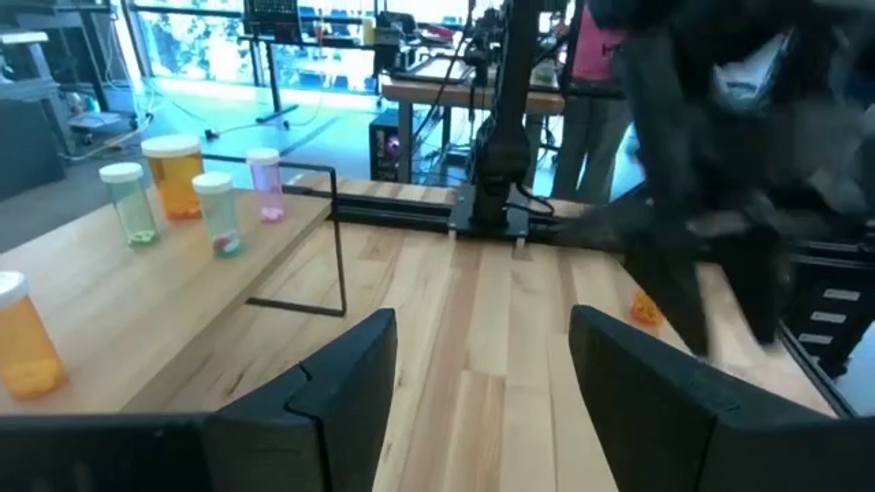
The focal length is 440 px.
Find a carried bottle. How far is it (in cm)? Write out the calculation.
Position in the image: (119, 175)
Edges: (118, 165), (145, 245)
Size in the image = √((145 - 118)² + (245 - 165)²) = 84 px
True size ≈ 6.5 cm
Depth = focal length · true size / size in the image = 440 · 6.5 / 84 = 34.0 cm
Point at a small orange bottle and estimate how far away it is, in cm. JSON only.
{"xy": [32, 368], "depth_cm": 21.8}
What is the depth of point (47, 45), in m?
3.376
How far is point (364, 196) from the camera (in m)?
0.808
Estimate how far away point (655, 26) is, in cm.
26.0
